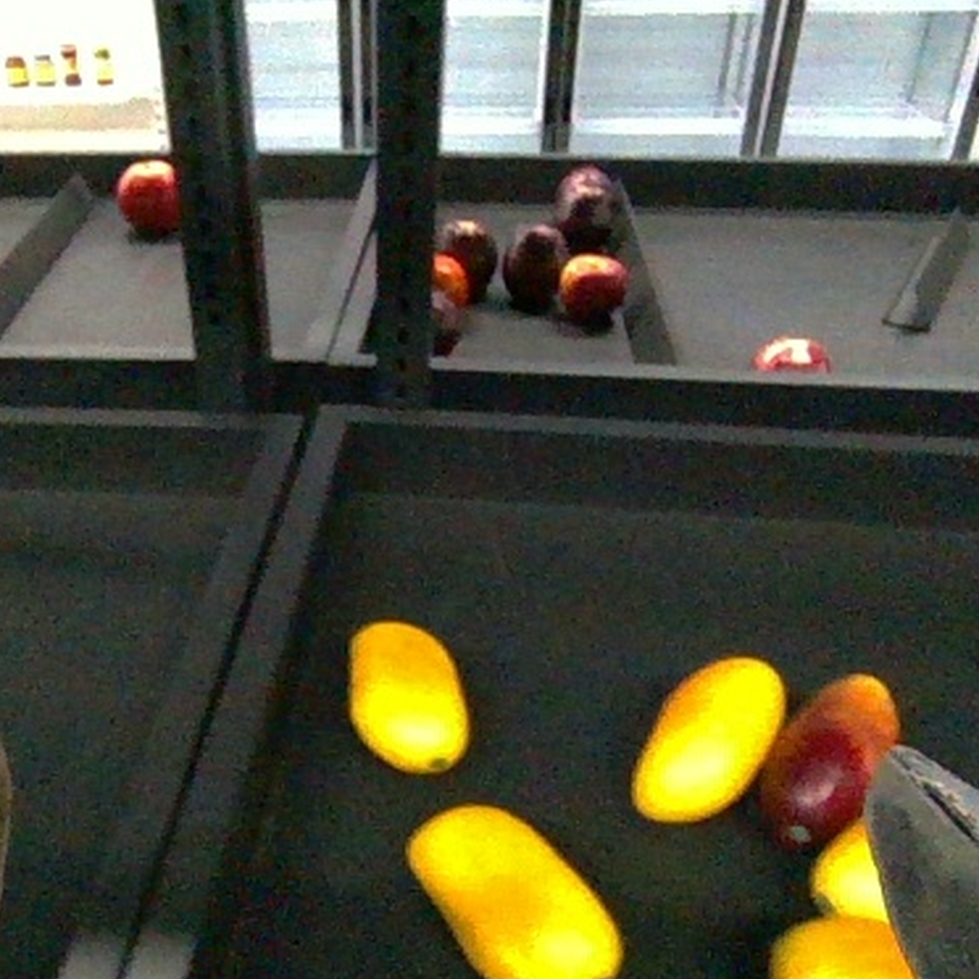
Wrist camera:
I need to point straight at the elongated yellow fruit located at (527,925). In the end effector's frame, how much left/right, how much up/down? 7.3 cm right, 32.4 cm down.
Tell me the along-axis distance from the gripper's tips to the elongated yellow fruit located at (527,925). 25.4 cm forward.
